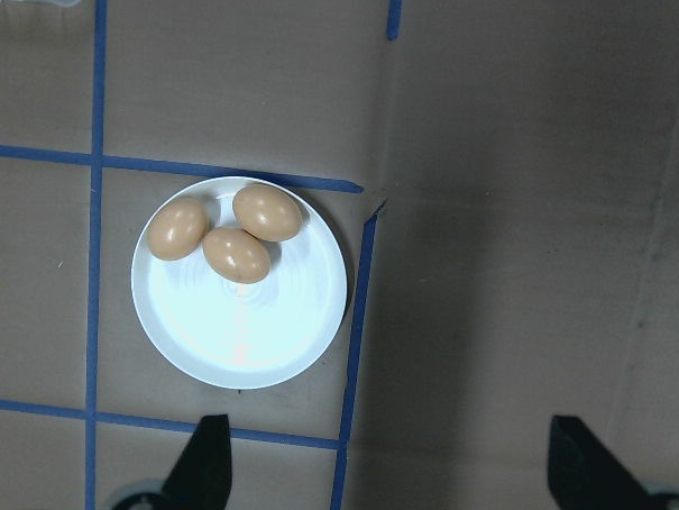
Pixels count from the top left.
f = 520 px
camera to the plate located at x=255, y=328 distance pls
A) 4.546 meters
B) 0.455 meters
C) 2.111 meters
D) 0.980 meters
B
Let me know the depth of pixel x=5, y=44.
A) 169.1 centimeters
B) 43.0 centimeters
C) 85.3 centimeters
B
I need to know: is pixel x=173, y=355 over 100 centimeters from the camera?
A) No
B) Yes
A
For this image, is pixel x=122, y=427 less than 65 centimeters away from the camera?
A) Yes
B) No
A
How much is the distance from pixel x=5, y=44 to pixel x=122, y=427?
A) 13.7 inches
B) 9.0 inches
A
